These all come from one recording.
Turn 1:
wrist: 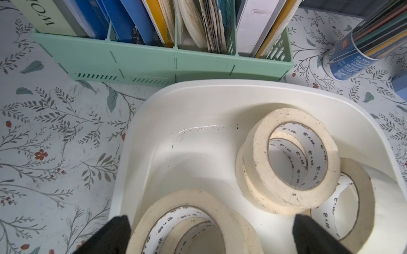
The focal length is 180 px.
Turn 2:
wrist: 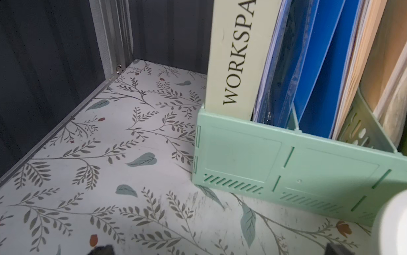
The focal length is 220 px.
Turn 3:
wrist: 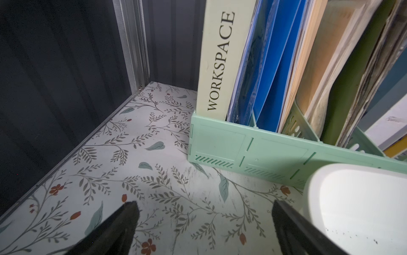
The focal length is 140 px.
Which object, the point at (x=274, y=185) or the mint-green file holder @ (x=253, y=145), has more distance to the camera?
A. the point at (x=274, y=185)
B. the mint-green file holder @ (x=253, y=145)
A. the point at (x=274, y=185)
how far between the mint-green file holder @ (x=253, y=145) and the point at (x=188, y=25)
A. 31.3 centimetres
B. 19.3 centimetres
A. 31.3 centimetres
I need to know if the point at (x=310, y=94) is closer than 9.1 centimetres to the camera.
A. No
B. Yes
A. No
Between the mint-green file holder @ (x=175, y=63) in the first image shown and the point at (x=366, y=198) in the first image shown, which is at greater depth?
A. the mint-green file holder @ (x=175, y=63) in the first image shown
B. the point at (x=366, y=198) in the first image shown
A. the mint-green file holder @ (x=175, y=63) in the first image shown
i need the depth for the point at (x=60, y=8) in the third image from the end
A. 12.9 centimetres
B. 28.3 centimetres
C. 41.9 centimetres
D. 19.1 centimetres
D. 19.1 centimetres
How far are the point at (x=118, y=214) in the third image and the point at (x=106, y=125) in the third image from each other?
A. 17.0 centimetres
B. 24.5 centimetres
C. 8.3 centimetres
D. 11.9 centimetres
B. 24.5 centimetres
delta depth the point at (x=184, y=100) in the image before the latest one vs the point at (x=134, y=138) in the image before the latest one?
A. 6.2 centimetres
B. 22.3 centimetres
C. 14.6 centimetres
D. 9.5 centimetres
A. 6.2 centimetres
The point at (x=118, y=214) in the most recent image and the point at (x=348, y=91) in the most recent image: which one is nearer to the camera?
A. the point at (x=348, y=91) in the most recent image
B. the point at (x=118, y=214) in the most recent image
B. the point at (x=118, y=214) in the most recent image
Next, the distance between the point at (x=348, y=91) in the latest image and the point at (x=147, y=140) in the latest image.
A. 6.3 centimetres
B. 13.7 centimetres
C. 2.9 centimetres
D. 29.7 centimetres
D. 29.7 centimetres
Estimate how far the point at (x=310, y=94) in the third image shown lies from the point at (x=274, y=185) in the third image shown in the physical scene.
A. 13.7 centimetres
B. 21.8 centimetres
A. 13.7 centimetres
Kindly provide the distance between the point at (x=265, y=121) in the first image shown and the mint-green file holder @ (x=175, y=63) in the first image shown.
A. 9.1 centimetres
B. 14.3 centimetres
B. 14.3 centimetres
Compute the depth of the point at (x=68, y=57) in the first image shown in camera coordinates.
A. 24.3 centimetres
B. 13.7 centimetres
A. 24.3 centimetres
